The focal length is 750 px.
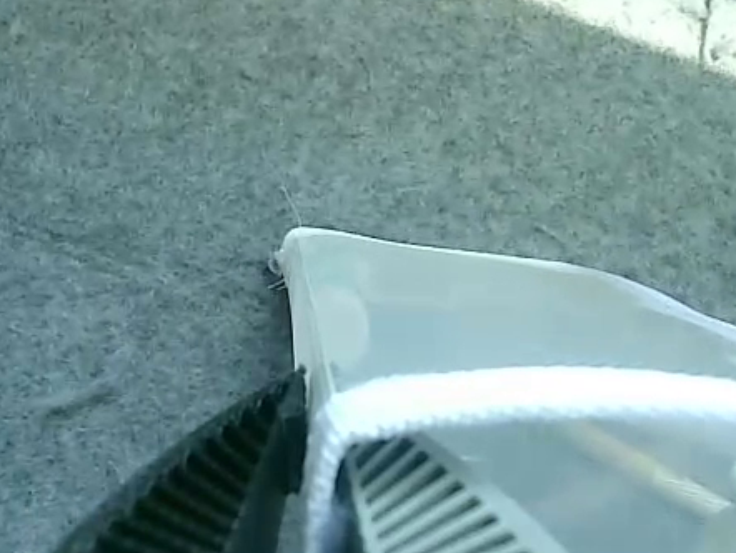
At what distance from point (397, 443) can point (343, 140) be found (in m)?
0.223

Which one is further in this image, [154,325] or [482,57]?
[482,57]

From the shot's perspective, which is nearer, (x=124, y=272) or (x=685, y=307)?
(x=124, y=272)

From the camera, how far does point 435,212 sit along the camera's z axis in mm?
318

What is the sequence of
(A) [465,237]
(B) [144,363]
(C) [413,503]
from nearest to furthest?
1. (C) [413,503]
2. (B) [144,363]
3. (A) [465,237]

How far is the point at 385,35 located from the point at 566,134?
90 millimetres

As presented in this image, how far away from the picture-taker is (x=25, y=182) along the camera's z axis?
0.302 metres

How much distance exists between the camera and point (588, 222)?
324 millimetres

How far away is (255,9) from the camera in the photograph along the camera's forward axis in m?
0.329

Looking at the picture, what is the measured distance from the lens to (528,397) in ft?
0.367

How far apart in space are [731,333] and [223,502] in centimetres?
27.6

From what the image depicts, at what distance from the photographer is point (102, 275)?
29.8cm

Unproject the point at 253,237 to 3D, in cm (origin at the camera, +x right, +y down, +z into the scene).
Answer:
(-4.7, -1.6, 30.7)

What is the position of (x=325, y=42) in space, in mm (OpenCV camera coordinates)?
(-19, -102, 329)

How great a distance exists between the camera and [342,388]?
120 millimetres

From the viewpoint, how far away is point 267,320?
30.1 centimetres

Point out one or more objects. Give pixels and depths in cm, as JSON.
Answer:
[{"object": "pouch", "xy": [548, 310], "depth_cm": 29.7}]

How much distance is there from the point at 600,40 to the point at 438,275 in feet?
0.443
